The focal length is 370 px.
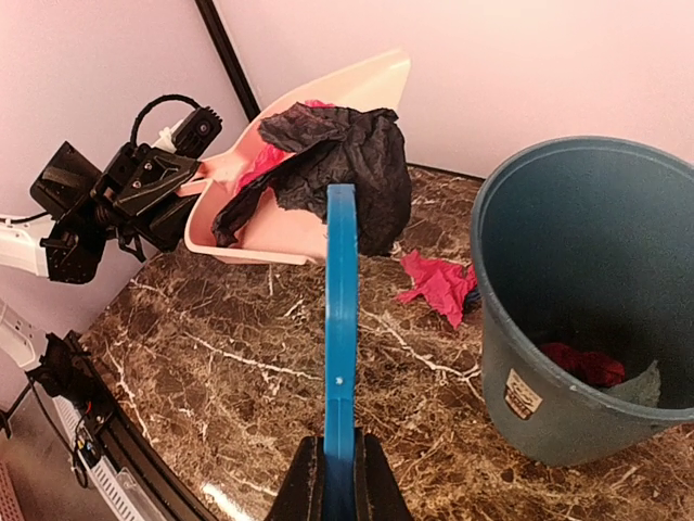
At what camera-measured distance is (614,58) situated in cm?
37.2

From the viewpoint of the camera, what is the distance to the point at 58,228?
1.130 ft

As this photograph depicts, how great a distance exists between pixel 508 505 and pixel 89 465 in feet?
2.058

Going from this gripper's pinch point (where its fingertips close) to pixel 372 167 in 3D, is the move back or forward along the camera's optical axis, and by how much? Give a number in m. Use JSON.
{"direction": "forward", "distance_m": 0.074}

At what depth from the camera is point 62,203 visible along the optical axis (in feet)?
1.058

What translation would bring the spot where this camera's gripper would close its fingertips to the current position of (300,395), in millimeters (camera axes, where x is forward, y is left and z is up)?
(387, 49, -130)

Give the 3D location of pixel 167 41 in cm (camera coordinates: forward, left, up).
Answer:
(69.6, 39.1, 50.6)

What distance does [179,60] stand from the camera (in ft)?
2.419

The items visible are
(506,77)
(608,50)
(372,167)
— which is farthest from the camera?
(506,77)

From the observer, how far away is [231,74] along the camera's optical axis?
85.7 cm

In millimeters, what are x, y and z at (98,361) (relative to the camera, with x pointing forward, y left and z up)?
(618, 475, -200)

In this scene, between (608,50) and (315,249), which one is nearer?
(315,249)

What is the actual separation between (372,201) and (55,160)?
1.093 feet

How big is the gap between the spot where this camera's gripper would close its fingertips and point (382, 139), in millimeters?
135

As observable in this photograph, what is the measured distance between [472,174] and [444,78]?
0.205m

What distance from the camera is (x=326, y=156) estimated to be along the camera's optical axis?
0.578 feet

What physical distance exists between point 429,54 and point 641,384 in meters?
0.587

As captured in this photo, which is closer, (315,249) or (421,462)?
(315,249)

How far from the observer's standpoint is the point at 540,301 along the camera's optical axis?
38.2cm

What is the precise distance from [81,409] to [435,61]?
892 millimetres

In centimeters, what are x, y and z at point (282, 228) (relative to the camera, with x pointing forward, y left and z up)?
(19.3, 2.8, 1.7)

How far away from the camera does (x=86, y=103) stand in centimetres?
59.9

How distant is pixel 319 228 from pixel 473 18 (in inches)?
20.12

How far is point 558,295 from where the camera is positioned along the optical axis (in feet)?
1.229

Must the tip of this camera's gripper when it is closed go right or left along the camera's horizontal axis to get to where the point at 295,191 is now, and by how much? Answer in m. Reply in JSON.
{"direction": "left", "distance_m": 0.021}

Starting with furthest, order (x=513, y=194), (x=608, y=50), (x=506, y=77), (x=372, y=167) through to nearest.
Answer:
(x=506, y=77) → (x=608, y=50) → (x=513, y=194) → (x=372, y=167)

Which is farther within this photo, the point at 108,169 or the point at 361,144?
the point at 108,169
